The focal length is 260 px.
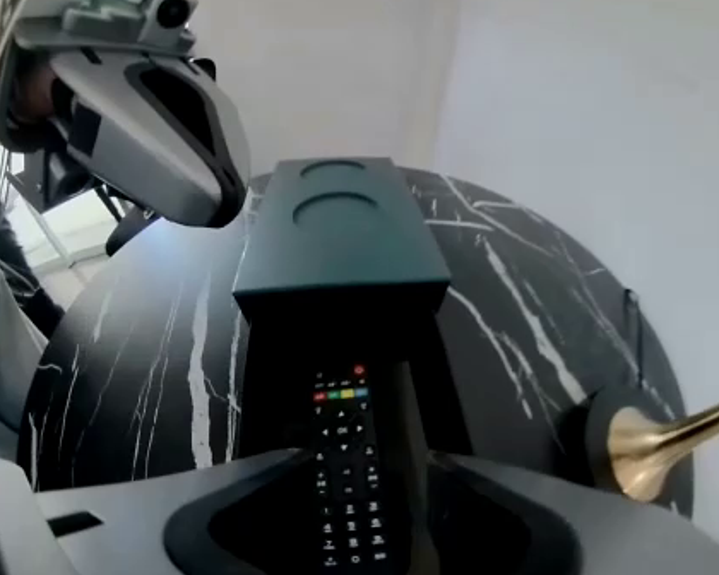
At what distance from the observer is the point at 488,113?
24.49 inches

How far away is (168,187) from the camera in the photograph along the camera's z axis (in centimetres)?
8.4

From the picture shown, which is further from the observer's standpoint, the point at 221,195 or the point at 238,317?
the point at 238,317

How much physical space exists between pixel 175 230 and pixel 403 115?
1.132 meters

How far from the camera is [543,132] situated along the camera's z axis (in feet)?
1.429

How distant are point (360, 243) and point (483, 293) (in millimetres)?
152

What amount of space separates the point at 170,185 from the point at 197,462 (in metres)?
0.183

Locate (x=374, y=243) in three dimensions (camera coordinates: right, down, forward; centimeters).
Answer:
(1.1, -3.4, 20.0)

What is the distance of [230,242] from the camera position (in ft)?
1.056

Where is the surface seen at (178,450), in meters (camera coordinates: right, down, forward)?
(-0.141, 0.118, 0.151)

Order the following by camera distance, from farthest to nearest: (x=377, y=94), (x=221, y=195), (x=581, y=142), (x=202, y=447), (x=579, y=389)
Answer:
(x=377, y=94) → (x=581, y=142) → (x=579, y=389) → (x=202, y=447) → (x=221, y=195)

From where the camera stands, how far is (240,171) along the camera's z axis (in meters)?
0.104

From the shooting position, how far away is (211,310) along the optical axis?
24.3 centimetres

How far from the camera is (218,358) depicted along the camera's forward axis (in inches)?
8.12

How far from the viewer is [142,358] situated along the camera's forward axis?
20.3 cm

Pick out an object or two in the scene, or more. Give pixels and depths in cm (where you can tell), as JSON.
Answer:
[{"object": "black remote control", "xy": [346, 474]}, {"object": "teal container", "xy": [336, 233], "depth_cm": 21.1}, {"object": "black marble table", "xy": [136, 353], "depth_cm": 20.6}]

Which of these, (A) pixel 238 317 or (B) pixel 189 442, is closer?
(B) pixel 189 442

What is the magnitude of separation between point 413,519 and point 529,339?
19.4 centimetres
